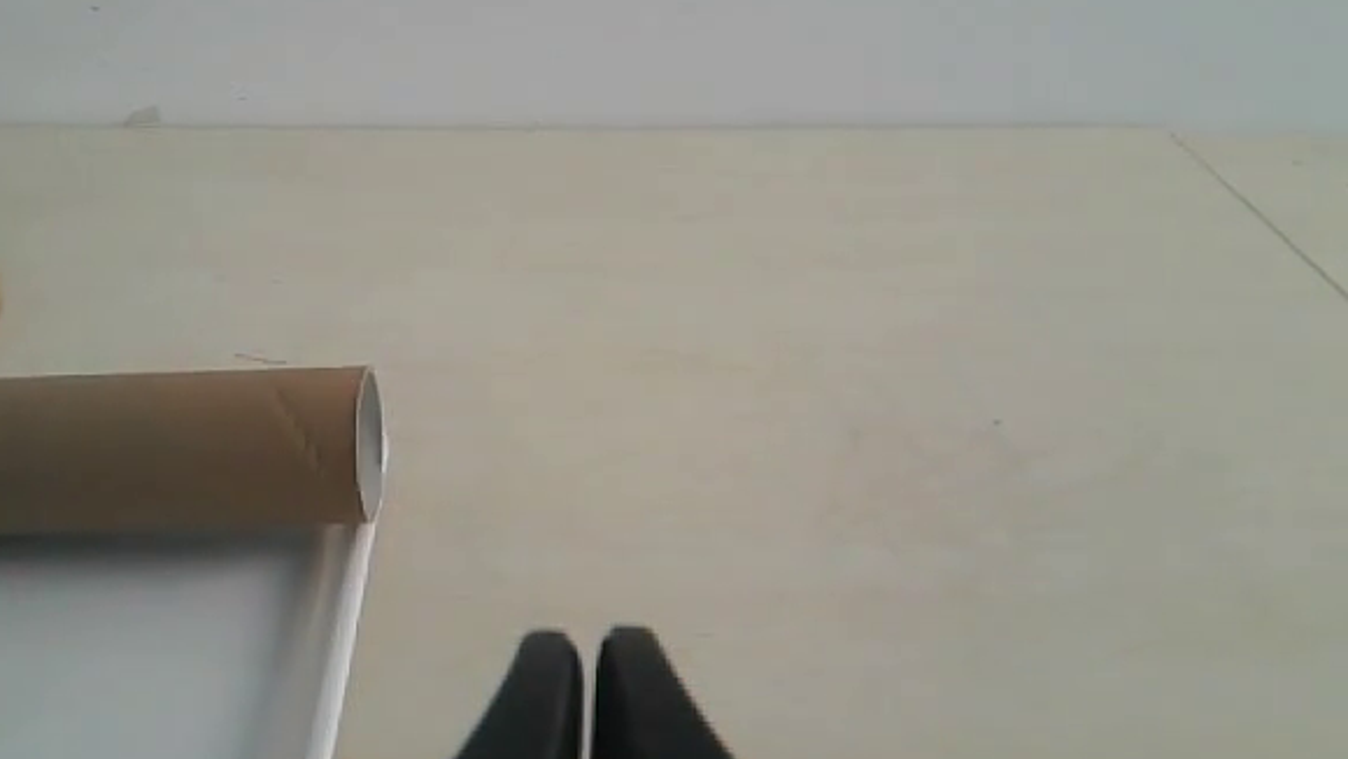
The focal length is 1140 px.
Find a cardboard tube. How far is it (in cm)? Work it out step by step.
Position in the image: (175, 452)
Opposite edges: (117, 375), (122, 531)
Size in pixels = sqrt((122 - 117)^2 + (531 - 375)^2) = 156 px
True size: about 4.8 cm
Depth = focal length * true size / size in pixels = 1140 * 4.8 / 156 = 35.1 cm
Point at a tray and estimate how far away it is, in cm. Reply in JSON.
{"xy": [98, 720], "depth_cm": 32.7}
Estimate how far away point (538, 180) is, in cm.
61.2
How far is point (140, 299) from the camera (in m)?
0.506
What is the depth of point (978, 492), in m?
0.412
